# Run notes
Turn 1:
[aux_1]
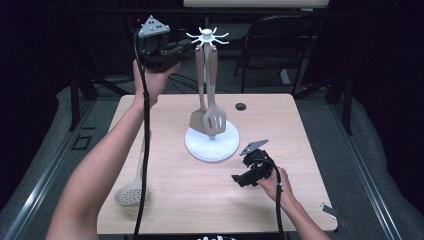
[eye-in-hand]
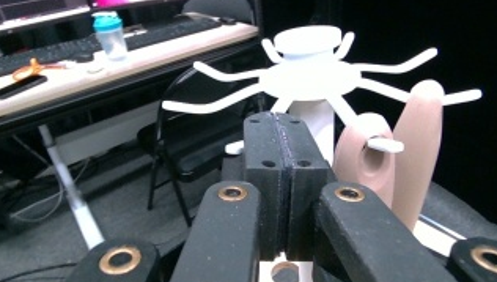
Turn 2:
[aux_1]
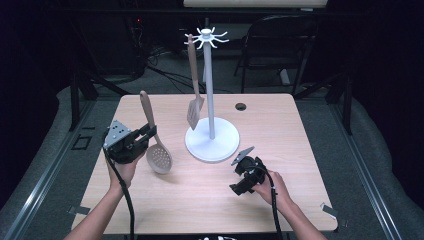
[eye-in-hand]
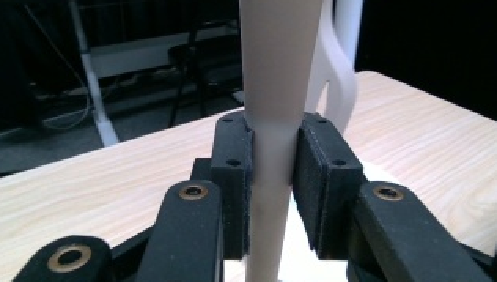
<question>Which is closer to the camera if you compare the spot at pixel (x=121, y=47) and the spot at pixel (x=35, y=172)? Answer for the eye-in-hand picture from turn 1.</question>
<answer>The spot at pixel (x=121, y=47).</answer>
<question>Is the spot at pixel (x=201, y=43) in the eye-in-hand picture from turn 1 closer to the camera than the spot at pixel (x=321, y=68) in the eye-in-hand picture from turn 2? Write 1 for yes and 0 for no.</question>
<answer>0</answer>
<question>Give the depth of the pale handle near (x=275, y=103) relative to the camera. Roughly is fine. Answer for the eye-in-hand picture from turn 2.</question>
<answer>Approx. 0.1 metres.</answer>
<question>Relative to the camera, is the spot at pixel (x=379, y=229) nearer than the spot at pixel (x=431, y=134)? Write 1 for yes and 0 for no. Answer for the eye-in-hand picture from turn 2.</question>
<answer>1</answer>
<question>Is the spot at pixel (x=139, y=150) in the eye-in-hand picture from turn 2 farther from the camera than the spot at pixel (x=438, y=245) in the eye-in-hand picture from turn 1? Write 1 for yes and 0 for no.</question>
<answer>0</answer>
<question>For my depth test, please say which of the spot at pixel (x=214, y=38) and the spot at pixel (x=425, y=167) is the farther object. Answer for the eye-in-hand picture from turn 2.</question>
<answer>The spot at pixel (x=214, y=38).</answer>
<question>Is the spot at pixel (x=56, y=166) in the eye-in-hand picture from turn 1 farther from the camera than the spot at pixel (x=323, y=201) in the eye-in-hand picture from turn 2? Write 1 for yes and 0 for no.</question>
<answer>1</answer>
